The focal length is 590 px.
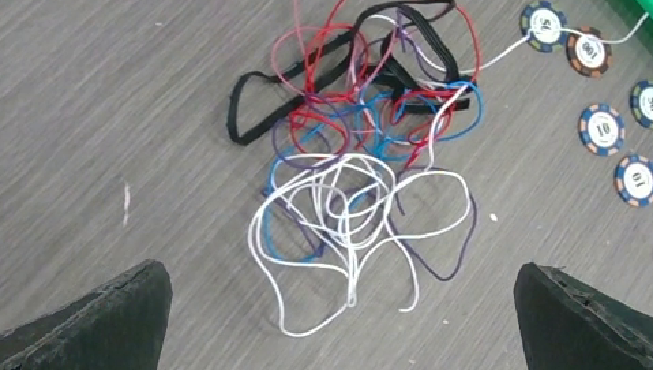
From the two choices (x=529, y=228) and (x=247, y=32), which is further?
(x=529, y=228)

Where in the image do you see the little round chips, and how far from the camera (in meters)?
[544,26], 0.438 meters

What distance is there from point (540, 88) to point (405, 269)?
17.4cm

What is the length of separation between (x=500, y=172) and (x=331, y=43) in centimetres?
15.1

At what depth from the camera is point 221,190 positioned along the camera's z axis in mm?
368

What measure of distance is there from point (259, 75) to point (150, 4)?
8.0 cm

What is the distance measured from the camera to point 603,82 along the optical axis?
1.469ft

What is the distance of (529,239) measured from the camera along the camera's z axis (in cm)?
41.3

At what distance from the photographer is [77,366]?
3.89 inches

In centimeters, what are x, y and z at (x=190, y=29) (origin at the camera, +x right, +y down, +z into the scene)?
(-8.5, -9.7, 37.8)

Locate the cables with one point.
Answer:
(359, 146)

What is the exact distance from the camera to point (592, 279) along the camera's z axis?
42.1 centimetres

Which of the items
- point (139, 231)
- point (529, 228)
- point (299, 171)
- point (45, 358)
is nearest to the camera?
point (45, 358)

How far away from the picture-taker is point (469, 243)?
40.2cm

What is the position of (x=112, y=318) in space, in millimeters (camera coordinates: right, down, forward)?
(-40, 25, 113)

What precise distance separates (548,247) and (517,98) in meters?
0.111

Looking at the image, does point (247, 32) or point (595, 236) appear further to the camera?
point (595, 236)

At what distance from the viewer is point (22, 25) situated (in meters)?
0.356

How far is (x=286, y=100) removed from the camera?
0.386 meters
